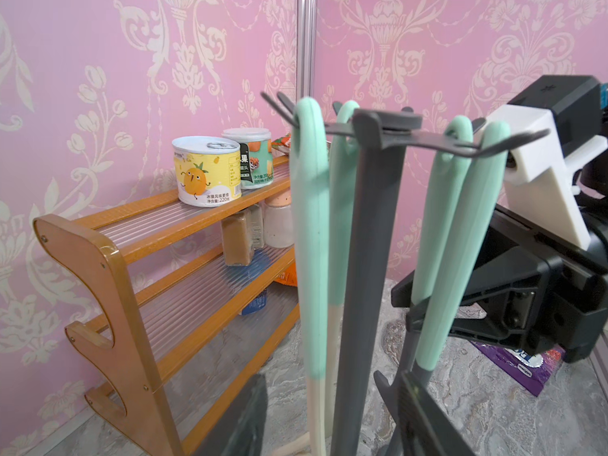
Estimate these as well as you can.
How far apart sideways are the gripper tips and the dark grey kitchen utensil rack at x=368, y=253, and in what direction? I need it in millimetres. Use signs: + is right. +15
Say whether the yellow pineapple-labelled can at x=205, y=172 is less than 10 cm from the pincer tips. No
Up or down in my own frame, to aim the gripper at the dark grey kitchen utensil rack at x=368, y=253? up
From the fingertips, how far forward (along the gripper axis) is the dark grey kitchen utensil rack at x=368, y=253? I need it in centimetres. 3.7
